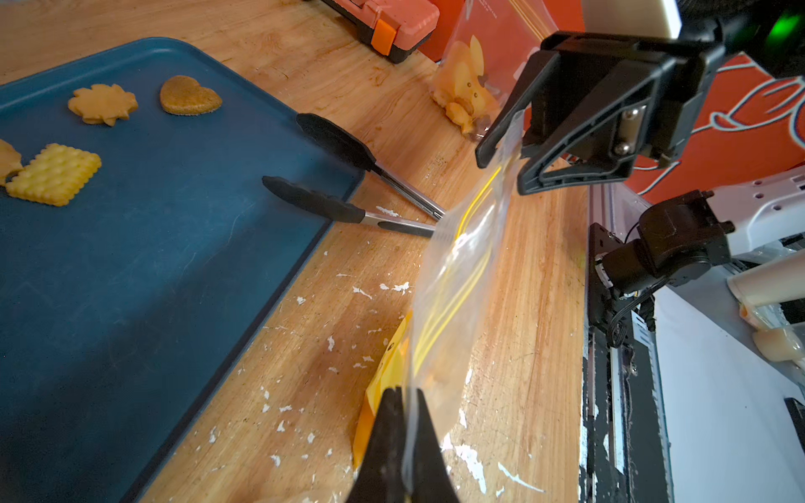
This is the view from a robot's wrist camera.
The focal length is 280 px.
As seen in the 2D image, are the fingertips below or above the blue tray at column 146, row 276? below
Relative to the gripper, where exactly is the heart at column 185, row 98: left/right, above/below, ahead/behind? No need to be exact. left by 22 cm / up by 8 cm / forward by 25 cm
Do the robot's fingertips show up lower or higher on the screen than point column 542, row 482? higher
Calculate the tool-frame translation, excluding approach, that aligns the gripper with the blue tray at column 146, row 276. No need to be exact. left by 19 cm / down by 3 cm
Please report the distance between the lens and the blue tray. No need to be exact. around 21 cm
